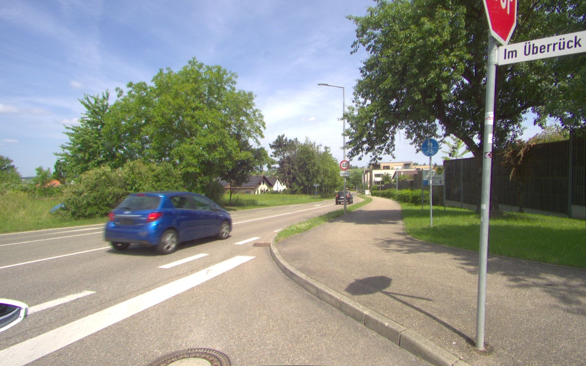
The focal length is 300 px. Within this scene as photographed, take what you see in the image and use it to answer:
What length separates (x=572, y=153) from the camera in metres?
12.5

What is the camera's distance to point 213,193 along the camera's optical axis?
24858 mm

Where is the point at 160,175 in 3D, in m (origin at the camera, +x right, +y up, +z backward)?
(-8.67, 0.83, -19.60)

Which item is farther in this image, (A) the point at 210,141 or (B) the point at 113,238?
(A) the point at 210,141

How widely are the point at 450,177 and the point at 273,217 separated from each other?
577 inches

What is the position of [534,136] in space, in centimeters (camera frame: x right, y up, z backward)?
(1291, 270, -1603)

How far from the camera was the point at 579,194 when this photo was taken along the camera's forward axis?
12.1 metres

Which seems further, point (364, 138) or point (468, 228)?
point (364, 138)

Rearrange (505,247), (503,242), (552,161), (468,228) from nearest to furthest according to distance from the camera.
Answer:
1. (505,247)
2. (503,242)
3. (468,228)
4. (552,161)

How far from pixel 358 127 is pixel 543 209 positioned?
10.0 metres

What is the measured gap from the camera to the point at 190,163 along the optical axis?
2123cm

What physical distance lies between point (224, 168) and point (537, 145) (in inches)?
811

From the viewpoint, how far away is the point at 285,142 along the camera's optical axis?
73096 mm

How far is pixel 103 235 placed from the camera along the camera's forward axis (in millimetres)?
6541

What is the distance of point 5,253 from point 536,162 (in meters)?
20.1

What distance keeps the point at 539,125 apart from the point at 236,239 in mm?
10163

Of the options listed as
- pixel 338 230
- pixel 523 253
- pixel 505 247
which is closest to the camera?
pixel 523 253

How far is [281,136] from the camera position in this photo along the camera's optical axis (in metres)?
69.3

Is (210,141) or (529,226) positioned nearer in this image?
(529,226)

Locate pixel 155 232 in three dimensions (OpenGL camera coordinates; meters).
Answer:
(-3.17, -0.97, -6.88)

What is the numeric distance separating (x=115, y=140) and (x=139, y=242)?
18707 millimetres

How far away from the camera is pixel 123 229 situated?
261 inches

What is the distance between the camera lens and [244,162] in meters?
27.2
